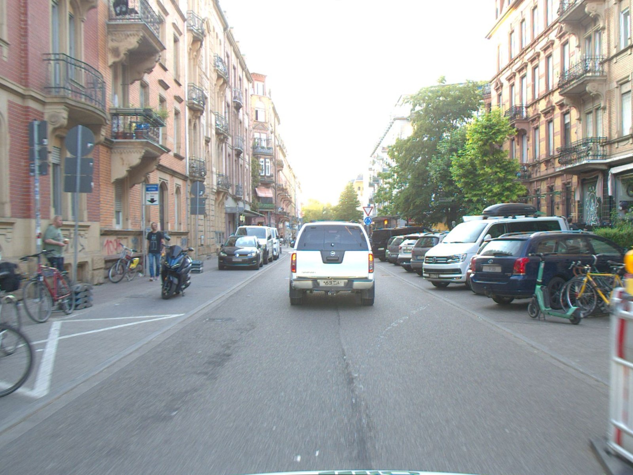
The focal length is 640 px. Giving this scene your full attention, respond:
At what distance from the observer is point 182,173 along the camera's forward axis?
30.3 m

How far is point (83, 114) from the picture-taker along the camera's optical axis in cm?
1649

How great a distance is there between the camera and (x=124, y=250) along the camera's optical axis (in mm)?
21517

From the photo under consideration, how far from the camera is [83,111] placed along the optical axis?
16113 millimetres

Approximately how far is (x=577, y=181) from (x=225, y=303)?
962 inches

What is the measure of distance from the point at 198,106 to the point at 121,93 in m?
12.0

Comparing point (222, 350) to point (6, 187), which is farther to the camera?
point (6, 187)

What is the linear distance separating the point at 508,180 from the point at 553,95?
5.41m

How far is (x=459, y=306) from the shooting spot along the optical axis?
1416cm

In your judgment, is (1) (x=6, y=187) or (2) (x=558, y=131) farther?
(2) (x=558, y=131)

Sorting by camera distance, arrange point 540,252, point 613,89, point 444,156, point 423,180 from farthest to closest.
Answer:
point 423,180 → point 444,156 → point 613,89 → point 540,252

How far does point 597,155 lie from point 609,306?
71.1 ft

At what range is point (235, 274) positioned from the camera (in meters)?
24.4

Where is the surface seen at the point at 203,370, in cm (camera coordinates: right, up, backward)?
(-127, -142, -719)

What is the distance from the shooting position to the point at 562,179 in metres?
34.8

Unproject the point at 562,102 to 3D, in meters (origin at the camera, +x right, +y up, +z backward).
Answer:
(13.33, 6.98, -34.25)

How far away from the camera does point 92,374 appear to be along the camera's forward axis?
7045mm

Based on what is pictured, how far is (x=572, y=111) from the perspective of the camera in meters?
33.2

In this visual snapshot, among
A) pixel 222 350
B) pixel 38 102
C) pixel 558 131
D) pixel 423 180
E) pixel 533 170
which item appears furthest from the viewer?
pixel 423 180

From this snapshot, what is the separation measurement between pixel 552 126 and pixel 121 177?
85.3 feet

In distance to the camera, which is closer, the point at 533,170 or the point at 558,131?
the point at 558,131

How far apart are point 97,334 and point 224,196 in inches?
1333

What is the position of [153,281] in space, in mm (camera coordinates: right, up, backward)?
(-5143, -1319, -20388)
